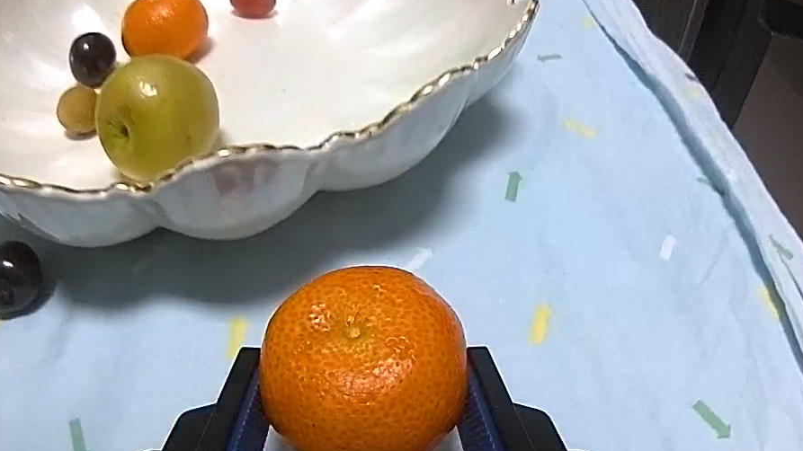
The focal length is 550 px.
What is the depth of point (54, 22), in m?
0.269
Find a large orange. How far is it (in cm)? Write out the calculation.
Position in the image: (361, 357)
Edge pixels: (260, 369), (465, 369)
Span in the image = 465 - 260 = 205 px
Actual span ≈ 3.9 cm
Distance from the camera = focal length × actual span / span in the image = 550 × 3.9 / 205 = 10.5 cm
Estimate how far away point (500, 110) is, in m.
0.245
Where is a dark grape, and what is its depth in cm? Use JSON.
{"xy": [6, 280], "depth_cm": 16.3}
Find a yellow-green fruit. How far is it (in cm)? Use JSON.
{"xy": [156, 114], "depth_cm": 18.0}
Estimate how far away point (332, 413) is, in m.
0.093
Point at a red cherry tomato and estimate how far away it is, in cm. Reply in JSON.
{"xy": [252, 0], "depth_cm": 29.5}
